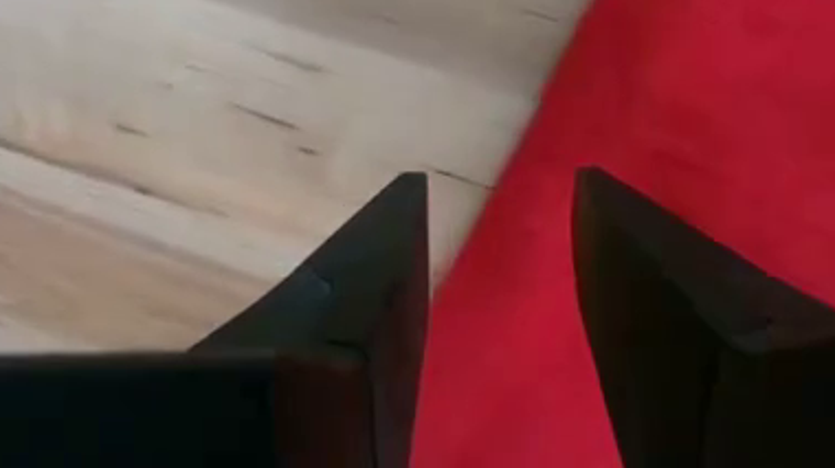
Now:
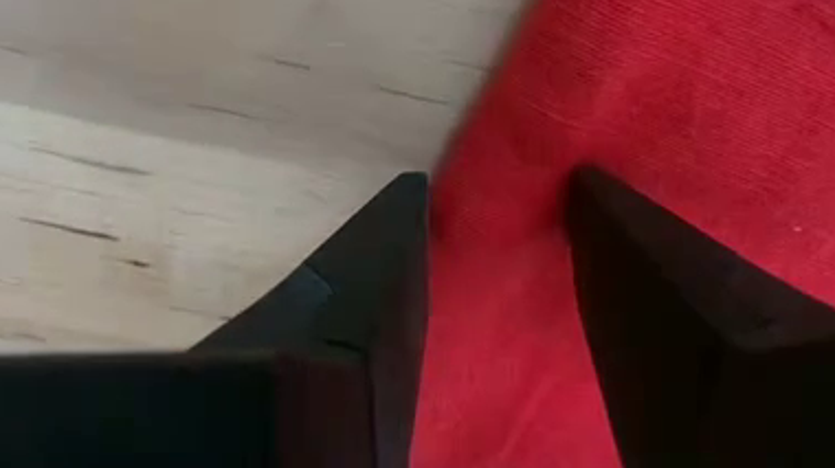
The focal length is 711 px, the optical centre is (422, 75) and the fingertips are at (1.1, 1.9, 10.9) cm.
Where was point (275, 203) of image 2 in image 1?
[419, 103]
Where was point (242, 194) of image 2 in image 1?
[395, 94]
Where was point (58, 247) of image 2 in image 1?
[251, 131]
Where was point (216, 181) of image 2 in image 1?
[376, 81]
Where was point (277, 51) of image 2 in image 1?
out of view
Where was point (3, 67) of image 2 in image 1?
out of view
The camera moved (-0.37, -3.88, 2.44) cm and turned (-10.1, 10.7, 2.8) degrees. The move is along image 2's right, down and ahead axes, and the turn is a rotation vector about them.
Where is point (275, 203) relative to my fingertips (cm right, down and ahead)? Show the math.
Match in image 1: (419, 103)
Lens distortion: small
With the camera's turn undone = (419, 103) rotated by (10.1, -10.7, -2.8) degrees = (282, -20)
Shift in y = -20 − 203 = -223 px
Pixels from centre = -20 − 75 = -95 px
Depth = (focal length × move down − pixels from centre × move ahead) / shift = (711 × (-3.88) − (-95) × 2.44) / (-223) = (-2758.68 − (-231.8)) / (-223) = -2526.88 / (-223) = 11.3 cm
Right of the camera = (x − centre x) × depth / focal length = (275 − 422) × 11.3 / 711 = -2.3 cm
Down from the camera = (y − centre y) × depth / focal length = (203 − 75) × 11.3 / 711 = 2.0 cm
Offset = (right, down, depth) − fingertips = (-2.3, 2.0, 11.3) − (1.1, 1.9, 10.9) = (-3.4, 0.1, 0.4) cm
Between the fingers? maybe
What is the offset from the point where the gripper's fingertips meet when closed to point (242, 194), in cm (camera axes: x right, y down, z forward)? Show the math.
Match in image 1: (395, 94)
Lens distortion: small
With the camera's turn undone = (395, 94) rotated by (10.1, -10.7, -2.8) degrees = (256, -29)
Shift in y = -29 − 194 = -223 px
Pixels from centre = -29 − 75 = -104 px
Depth = (focal length × move down − pixels from centre × move ahead) / shift = (711 × (-3.88) − (-104) × 2.44) / (-223) = (-2758.68 − (-253.76)) / (-223) = -2504.92 / (-223) = 11.2 cm
Right of the camera = (x − centre x) × depth / focal length = (242 − 422) × 11.2 / 711 = -2.8 cm
Down from the camera = (y − centre y) × depth / focal length = (194 − 75) × 11.2 / 711 = 1.9 cm
Offset = (right, down, depth) − fingertips = (-2.8, 1.9, 11.2) − (1.1, 1.9, 10.9) = (-3.9, 0.0, 0.3) cm
Between the fingers? maybe
